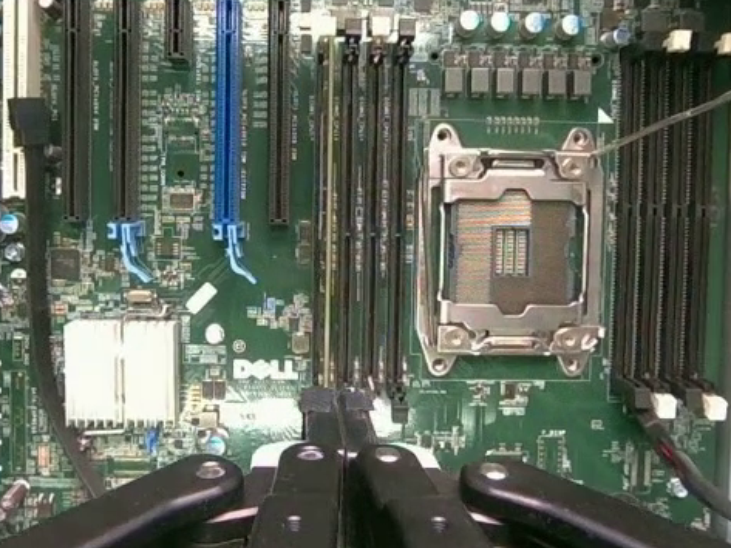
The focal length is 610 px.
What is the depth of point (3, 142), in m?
0.23
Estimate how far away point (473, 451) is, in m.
0.25
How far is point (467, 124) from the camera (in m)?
0.25
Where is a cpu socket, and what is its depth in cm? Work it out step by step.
Position in the image: (509, 247)
Endpoints: (508, 355), (511, 150)
Size in the image = √((511 − 508)² + (355 − 150)²) = 205 px
True size ≈ 8.4 cm
Distance = focal length × true size ÷ size in the image = 610 × 8.4 ÷ 205 = 25.0 cm
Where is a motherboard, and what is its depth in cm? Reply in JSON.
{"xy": [379, 244], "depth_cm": 24.9}
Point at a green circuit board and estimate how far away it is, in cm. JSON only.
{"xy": [506, 406], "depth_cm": 25.4}
